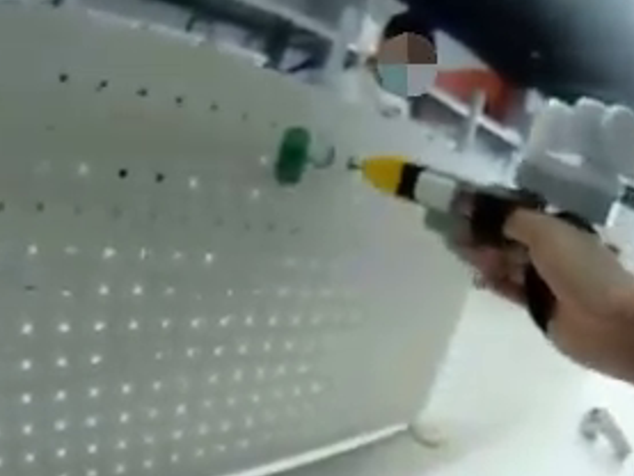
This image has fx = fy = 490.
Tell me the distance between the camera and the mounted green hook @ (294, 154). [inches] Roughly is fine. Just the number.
15

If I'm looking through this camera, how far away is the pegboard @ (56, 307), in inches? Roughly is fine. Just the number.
11

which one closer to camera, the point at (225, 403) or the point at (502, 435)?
point at (225, 403)

